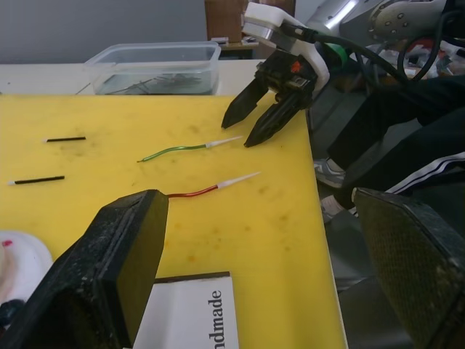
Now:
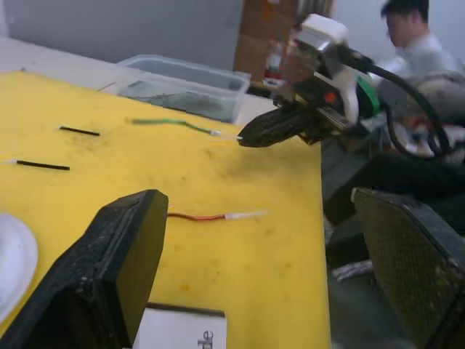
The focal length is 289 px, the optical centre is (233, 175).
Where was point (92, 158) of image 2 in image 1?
[83, 161]
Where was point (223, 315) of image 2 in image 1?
[228, 275]
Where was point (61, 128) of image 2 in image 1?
[48, 141]
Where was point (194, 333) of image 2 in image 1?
[203, 295]
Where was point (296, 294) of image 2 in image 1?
[295, 241]
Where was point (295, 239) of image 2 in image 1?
[288, 192]
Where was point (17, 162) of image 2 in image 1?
[15, 183]
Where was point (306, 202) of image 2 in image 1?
[296, 154]
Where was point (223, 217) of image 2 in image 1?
[216, 187]
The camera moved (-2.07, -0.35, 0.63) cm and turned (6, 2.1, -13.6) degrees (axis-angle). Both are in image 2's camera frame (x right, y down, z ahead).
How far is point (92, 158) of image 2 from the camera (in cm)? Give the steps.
In image 1: (83, 161)
Lens distortion: small
Corrected for the turn = (83, 161) rotated by (-6, -2.1, 13.6) degrees = (74, 154)
Shift in x = 74 − 92 = -18 px
Pixels from centre = 74 − 233 = -159 px
Depth = (focal length × move right − pixels from centre × move ahead) / shift = (289 × (-2.07) − (-159) × 0.63) / (-18) = (-598.23 − (-100.17)) / (-18) = -498.06 / (-18) = 27.7 cm
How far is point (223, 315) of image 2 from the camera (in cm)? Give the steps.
In image 1: (228, 275)
Lens distortion: small
Corrected for the turn = (228, 275) rotated by (-6, -2.1, 13.6) degrees = (189, 305)
Shift in x = 189 − 223 = -34 px
Pixels from centre = 189 − 233 = -44 px
Depth = (focal length × move right − pixels from centre × move ahead) / shift = (289 × (-2.07) − (-44) × 0.63) / (-34) = (-598.23 − (-27.72)) / (-34) = -570.51 / (-34) = 16.8 cm
